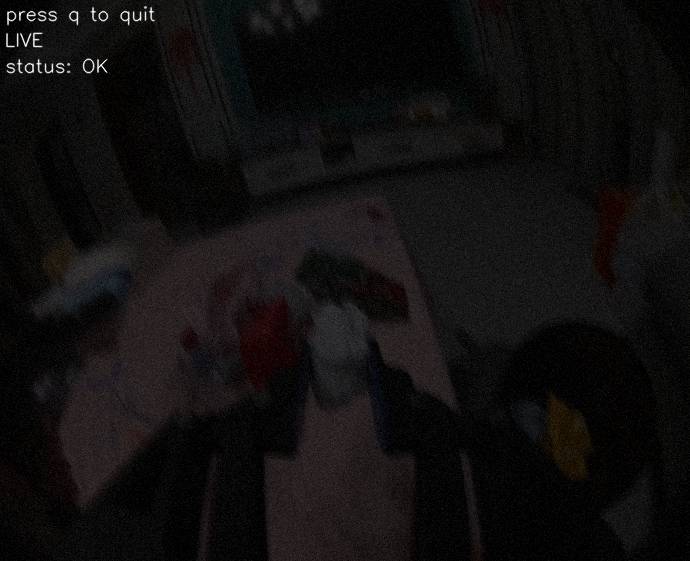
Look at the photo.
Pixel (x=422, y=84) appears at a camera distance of 161.9 centimeters.
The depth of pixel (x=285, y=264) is 44.7 centimeters.
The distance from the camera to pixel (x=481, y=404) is 34.7 centimeters.
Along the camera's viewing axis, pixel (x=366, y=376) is 11.1 centimeters out.
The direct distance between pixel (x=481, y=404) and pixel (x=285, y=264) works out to 40.2 centimeters.
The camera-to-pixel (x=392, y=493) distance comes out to 16.0 centimeters.
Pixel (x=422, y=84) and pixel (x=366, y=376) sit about 228.4 centimeters from each other.
